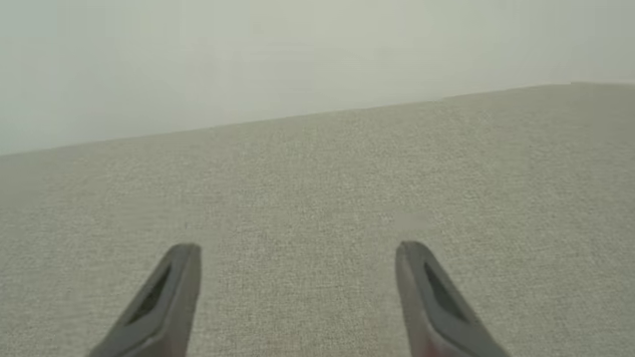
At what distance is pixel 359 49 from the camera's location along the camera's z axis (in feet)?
1.971

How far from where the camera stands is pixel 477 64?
616mm

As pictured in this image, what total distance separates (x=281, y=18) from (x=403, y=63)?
15.7cm

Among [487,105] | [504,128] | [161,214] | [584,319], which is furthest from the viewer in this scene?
[487,105]

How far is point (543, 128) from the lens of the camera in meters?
0.405

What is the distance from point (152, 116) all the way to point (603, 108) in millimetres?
506

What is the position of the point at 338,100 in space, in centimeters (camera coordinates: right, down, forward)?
(2.7, -9.9, 63.3)

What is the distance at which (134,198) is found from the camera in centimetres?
36.2

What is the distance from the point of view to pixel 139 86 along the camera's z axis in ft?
2.015

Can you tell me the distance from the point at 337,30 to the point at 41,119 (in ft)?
1.296

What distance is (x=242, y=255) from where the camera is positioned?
0.971ft

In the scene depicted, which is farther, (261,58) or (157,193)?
(261,58)

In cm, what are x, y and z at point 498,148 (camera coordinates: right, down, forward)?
(13.8, -2.3, 38.0)

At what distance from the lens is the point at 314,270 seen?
0.920ft

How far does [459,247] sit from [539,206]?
69mm

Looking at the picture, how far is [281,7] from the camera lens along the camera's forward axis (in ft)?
1.876

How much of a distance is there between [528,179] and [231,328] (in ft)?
0.730

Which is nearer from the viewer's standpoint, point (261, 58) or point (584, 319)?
point (584, 319)

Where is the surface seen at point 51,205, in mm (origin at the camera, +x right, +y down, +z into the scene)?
(-201, 20, 367)

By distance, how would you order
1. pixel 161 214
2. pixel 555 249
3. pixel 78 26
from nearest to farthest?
1. pixel 555 249
2. pixel 161 214
3. pixel 78 26

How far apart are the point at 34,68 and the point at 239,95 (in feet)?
0.816

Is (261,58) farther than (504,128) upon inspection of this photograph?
Yes

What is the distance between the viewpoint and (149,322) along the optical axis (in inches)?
3.19
